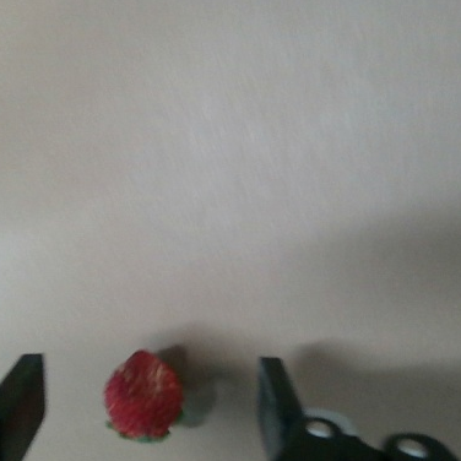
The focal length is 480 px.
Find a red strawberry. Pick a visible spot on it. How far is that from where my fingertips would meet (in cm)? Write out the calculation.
Where the fingertips would meet: pixel (154, 375), depth ≈ 16.4 cm
Red strawberry: pixel (142, 391), depth ≈ 17.1 cm
Forward = object depth - fingertip depth = 17.1 - 16.4 = 0.7 cm
Right of the fingertips ≈ -0.5 cm
Down from the fingertips ≈ 0.8 cm
Total distance = √(forward² + right² + down²) = √(0.7² + (-0.5)² + 0.8²) = 1.2 cm
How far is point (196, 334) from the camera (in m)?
0.187
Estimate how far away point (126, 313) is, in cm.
20.0
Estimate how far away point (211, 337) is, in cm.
18.5
